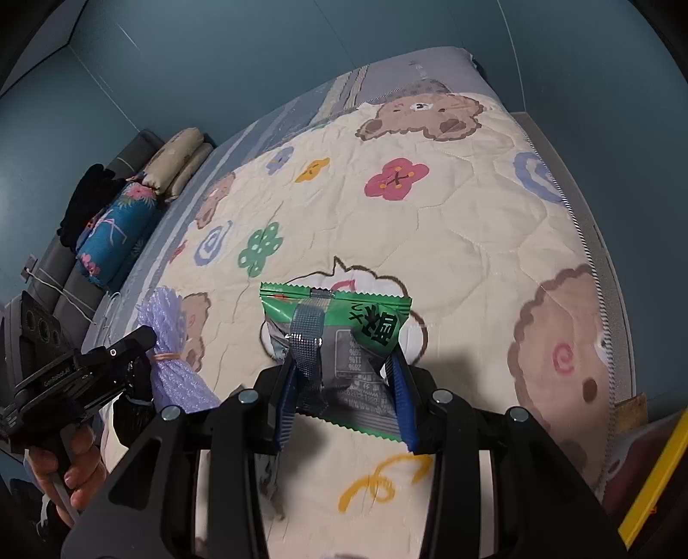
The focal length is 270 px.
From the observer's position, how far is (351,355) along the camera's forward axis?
0.093m

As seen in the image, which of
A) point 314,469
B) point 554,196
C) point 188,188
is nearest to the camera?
point 314,469

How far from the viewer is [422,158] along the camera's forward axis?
1.012 feet

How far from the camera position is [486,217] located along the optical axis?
0.223 metres

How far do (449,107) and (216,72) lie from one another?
165.8 centimetres

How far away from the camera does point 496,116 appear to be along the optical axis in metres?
0.304

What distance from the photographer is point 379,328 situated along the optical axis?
106mm

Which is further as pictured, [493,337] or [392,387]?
[493,337]

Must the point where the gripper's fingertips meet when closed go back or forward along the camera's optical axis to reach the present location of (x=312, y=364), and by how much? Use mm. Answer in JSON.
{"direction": "back", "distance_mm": 35}

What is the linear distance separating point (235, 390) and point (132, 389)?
15.0 cm

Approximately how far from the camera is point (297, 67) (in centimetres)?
114.0

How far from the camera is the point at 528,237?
7.60 inches

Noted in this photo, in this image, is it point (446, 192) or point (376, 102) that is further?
point (376, 102)

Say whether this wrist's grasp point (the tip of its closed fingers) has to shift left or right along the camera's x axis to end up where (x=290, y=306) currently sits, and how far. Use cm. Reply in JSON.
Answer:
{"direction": "left", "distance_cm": 2.3}

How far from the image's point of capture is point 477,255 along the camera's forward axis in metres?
0.210

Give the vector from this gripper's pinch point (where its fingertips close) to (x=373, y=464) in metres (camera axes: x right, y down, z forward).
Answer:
(0.020, 0.104, 0.035)

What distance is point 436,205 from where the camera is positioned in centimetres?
26.1

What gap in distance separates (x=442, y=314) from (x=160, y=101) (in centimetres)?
233.5

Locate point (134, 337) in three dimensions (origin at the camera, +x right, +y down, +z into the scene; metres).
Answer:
(-0.162, 0.045, 0.152)

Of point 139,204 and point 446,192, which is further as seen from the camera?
point 139,204

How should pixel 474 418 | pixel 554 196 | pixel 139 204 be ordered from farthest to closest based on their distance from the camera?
1. pixel 139 204
2. pixel 554 196
3. pixel 474 418

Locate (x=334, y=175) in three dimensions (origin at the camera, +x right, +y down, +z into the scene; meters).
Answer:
(-0.016, -0.160, 0.387)

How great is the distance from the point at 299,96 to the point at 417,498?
170.1 centimetres

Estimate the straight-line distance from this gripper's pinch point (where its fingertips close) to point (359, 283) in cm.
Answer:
13.8

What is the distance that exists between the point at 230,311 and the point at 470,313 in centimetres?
31.4

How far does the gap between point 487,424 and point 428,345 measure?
130mm

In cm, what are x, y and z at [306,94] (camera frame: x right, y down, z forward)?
(-21.1, -100.7, 118.5)
